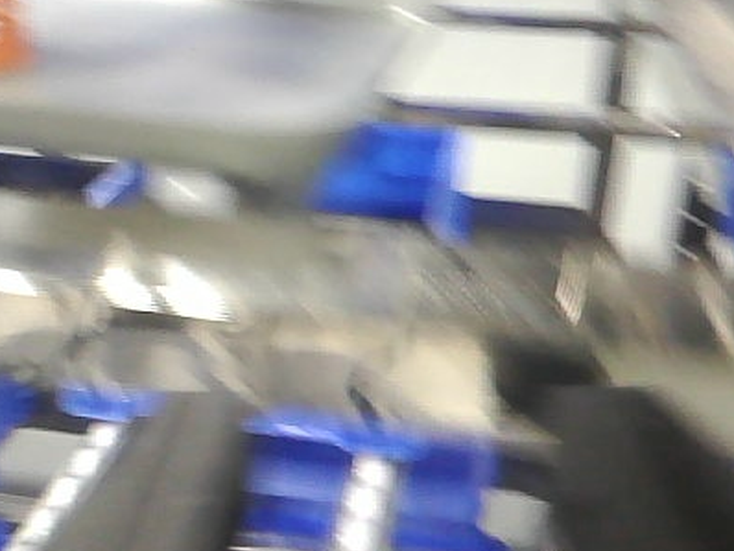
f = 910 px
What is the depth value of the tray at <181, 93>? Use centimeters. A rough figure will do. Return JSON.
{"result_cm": 32}

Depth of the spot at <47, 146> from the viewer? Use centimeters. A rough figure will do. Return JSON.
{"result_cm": 30}

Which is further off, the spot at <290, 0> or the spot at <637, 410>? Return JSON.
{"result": "spot at <290, 0>"}

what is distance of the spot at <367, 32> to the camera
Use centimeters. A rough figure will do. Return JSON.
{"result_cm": 42}

